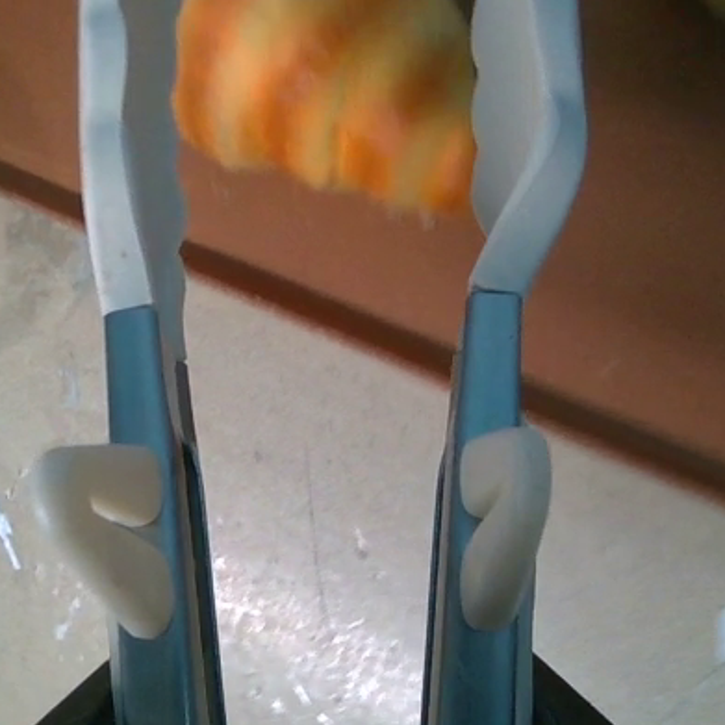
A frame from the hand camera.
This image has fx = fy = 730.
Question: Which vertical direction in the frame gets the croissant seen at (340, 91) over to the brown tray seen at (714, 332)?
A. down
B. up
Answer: A.

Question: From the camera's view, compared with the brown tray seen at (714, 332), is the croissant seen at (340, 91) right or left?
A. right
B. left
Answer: B.

